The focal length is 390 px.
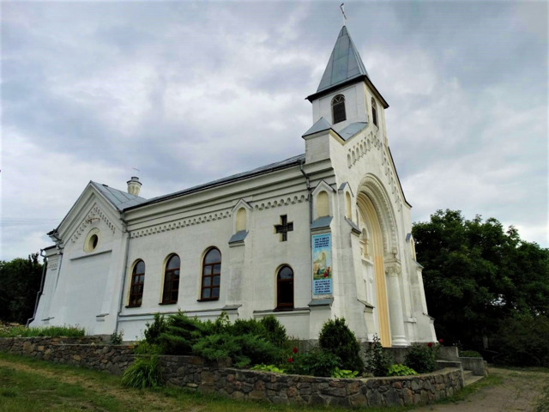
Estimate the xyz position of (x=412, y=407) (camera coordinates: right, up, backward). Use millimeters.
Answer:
(3281, -4794, -9367)

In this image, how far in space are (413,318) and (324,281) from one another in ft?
28.0

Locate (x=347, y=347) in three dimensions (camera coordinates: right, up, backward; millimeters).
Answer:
(2022, -3890, -10836)

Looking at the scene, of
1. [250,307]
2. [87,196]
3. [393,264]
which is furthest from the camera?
[87,196]

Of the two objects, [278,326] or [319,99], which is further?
[319,99]

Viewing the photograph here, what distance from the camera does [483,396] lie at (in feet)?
37.2

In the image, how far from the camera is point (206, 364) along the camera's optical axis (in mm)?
10406

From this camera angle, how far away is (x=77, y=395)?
9664 millimetres

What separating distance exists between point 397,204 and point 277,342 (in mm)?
11988

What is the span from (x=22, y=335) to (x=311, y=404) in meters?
14.1

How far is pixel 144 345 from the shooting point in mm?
12250

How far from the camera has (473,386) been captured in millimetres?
12984

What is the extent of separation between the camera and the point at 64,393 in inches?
383

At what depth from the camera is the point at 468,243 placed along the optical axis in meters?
25.9

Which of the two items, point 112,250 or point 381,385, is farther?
point 112,250

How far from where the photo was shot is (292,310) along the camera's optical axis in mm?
14641

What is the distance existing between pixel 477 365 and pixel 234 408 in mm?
12282

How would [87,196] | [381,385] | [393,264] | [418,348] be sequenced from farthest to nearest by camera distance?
[87,196] > [393,264] > [418,348] > [381,385]

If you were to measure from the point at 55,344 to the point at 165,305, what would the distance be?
508 centimetres

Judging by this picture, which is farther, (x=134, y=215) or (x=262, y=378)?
(x=134, y=215)

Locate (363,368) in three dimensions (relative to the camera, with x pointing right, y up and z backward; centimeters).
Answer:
(249, -456, -1102)

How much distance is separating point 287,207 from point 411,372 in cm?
777

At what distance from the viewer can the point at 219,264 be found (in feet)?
59.1
